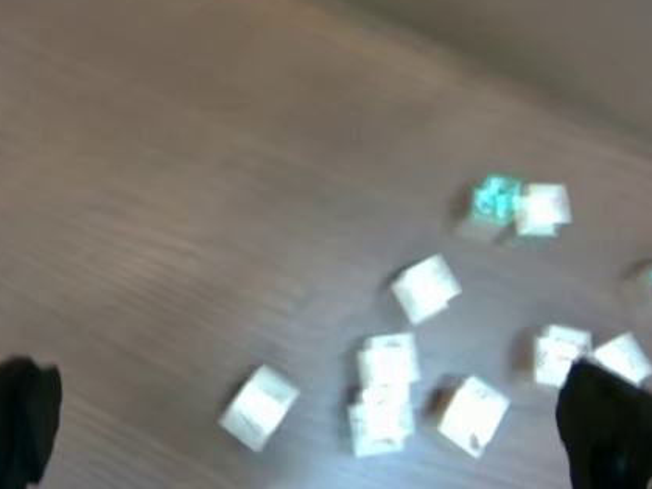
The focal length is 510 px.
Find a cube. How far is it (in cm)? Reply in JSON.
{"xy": [265, 397], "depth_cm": 31.3}
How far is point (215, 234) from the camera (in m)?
0.38
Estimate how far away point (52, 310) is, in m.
0.35
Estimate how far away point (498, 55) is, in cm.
45.6
